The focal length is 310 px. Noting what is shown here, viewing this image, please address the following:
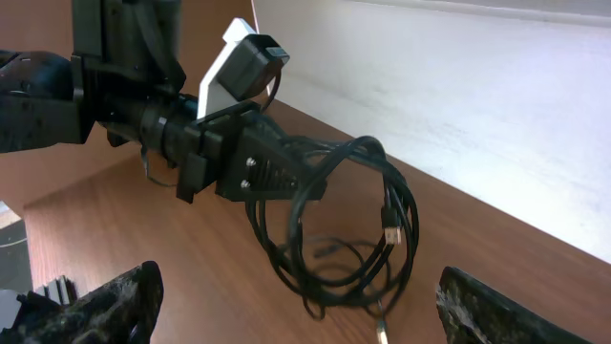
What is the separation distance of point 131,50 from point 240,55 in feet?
0.310

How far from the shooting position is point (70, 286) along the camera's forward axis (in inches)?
23.71

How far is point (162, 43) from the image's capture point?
9.13 inches

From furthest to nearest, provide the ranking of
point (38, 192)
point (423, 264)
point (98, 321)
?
1. point (38, 192)
2. point (423, 264)
3. point (98, 321)

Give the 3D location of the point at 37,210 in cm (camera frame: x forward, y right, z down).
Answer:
(79.6, -68.9, 10.4)

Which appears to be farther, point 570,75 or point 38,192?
point 38,192

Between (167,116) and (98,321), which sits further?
(167,116)

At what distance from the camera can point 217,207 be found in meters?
0.736

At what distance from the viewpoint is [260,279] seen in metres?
0.574

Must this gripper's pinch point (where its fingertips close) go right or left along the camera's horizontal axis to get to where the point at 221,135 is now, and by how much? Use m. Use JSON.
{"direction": "left", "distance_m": 0.056}

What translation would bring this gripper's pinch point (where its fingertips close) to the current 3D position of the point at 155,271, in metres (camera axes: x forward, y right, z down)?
(-0.004, -0.043, -0.005)

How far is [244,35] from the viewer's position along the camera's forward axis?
212 millimetres

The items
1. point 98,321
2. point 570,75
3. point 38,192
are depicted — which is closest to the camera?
point 98,321

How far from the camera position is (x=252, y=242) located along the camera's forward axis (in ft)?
2.117

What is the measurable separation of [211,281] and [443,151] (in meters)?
0.556

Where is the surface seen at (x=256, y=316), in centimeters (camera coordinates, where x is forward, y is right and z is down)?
(52.0, -7.9, 24.6)

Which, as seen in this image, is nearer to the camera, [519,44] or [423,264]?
[519,44]

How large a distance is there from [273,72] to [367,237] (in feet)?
1.564

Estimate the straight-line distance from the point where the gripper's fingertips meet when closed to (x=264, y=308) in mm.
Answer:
484

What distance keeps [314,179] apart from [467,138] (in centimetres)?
51.3

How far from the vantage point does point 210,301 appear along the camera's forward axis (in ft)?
1.804

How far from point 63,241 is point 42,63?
623 millimetres

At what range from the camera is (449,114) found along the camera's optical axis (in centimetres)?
63.2

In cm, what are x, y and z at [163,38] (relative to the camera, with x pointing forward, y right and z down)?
(23.3, -10.6, -10.0)

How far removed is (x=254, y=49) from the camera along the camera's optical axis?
0.197 metres

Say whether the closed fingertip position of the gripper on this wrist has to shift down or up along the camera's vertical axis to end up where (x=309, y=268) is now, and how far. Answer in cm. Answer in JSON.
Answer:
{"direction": "down", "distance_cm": 15.0}

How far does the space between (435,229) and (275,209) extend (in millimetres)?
343
